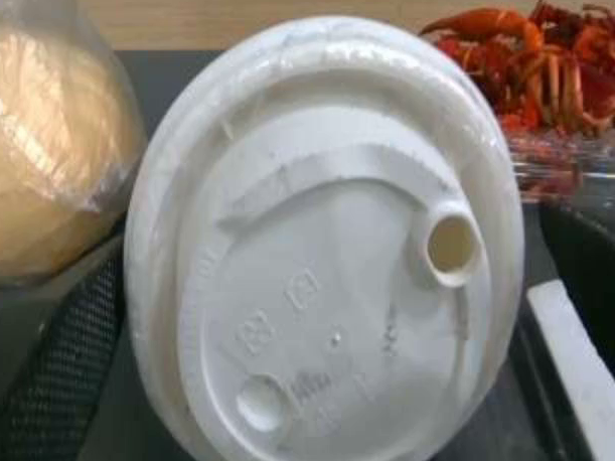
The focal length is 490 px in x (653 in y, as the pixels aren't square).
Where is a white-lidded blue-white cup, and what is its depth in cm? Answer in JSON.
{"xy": [324, 258], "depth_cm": 9.1}
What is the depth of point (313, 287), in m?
0.092
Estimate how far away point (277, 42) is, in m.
0.093
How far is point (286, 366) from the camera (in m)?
0.096
